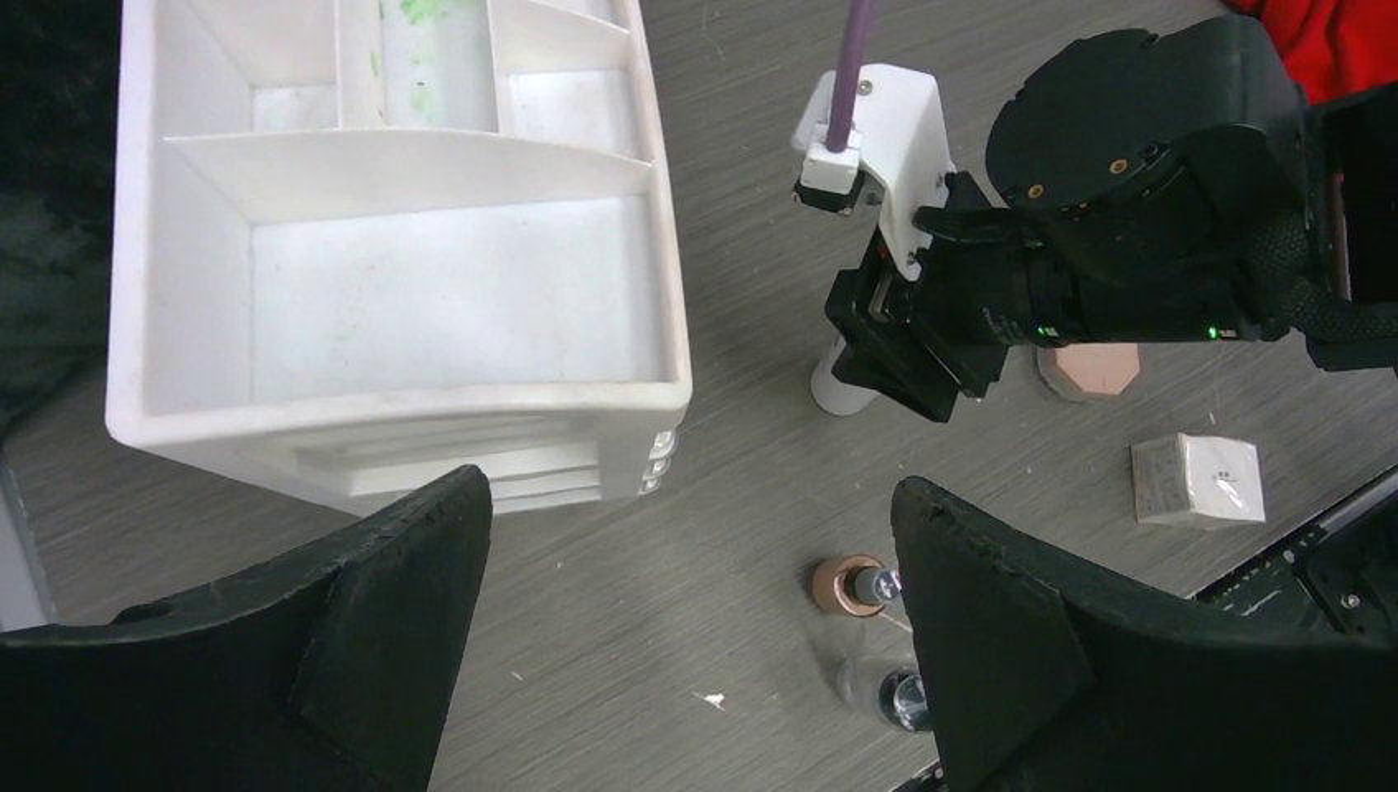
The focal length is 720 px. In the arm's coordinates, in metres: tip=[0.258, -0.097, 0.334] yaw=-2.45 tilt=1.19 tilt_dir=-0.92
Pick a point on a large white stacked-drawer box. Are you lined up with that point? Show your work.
Large white stacked-drawer box: pixel (399, 297)
Spot straight below the gripper: (641, 582)
Offset right in the image ≈ -0.101 m
Offset up in the image ≈ 0.091 m
Image right, in the arm's axes = (cos(yaw), sin(yaw)) = (cos(-2.45), sin(-2.45)) = (-0.770, -0.638)
Image up, in the arm's axes = (-sin(yaw), cos(yaw)) = (0.638, -0.770)
Move = offset right × image right + offset up × image up = -0.101 × (-0.770, -0.638) + 0.091 × (0.638, -0.770) = (0.136, -0.006) m
Target = tip + move = (0.258, -0.097) + (0.136, -0.006) = (0.394, -0.103) m
Distance to move = √(0.136² + (-0.006)²) = 0.136 m
Lined up (within 0.02 m)? 0.136 ≥ 0.02, so no
